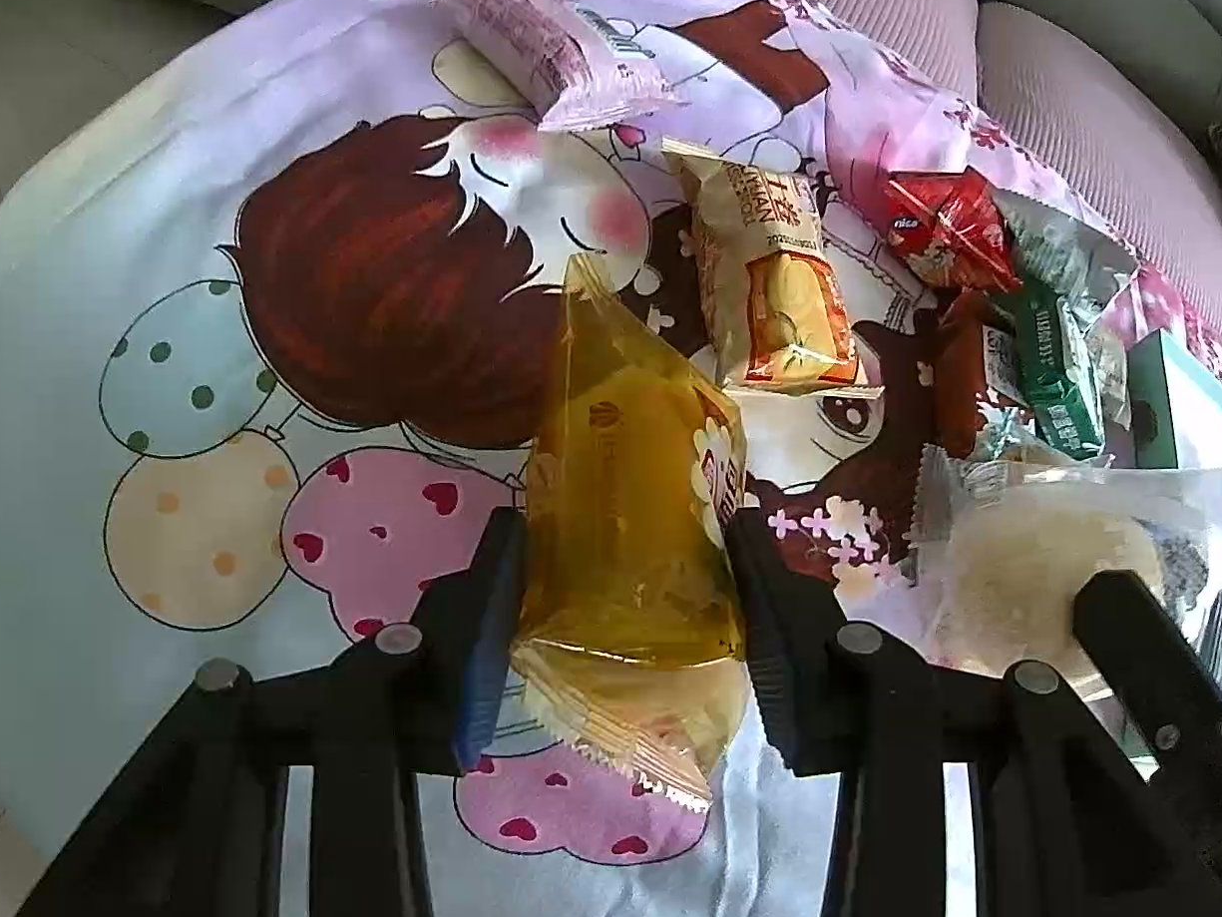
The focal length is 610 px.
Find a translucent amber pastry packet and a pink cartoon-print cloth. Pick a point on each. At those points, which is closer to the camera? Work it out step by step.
Translucent amber pastry packet: at (634, 482), depth: about 10.6 cm
Pink cartoon-print cloth: at (123, 302), depth: about 15.2 cm
Compare the depths: 10.6 < 15.2
Answer: translucent amber pastry packet
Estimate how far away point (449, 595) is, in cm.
8.9
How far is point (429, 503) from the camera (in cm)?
15.8
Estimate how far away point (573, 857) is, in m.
0.122
